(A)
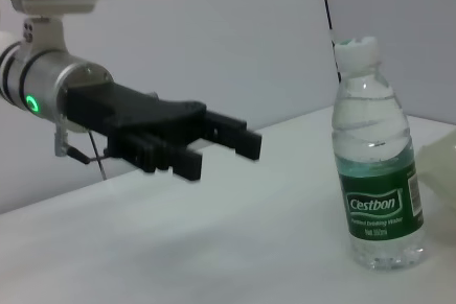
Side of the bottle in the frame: right.
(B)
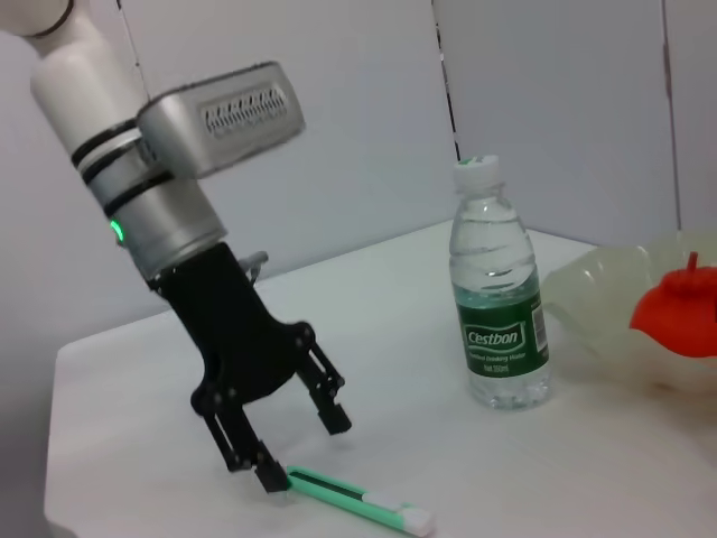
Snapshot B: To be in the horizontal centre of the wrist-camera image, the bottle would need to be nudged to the left.
